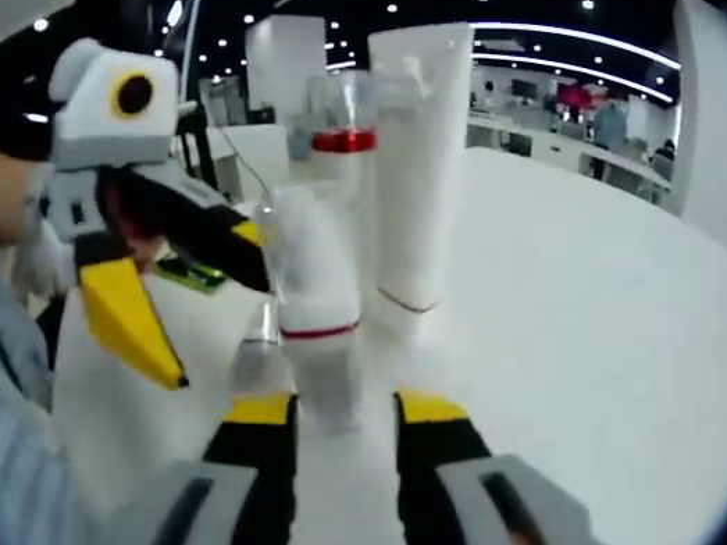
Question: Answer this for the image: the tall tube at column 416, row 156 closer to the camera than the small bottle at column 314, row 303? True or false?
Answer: false

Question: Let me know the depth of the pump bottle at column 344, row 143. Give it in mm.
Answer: around 152 mm

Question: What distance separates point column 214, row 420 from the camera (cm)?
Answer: around 14.3 cm

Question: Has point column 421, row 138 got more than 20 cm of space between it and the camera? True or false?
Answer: false

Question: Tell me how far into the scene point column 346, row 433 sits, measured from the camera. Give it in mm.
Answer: around 142 mm

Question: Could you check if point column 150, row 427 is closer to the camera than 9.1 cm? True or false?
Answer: false

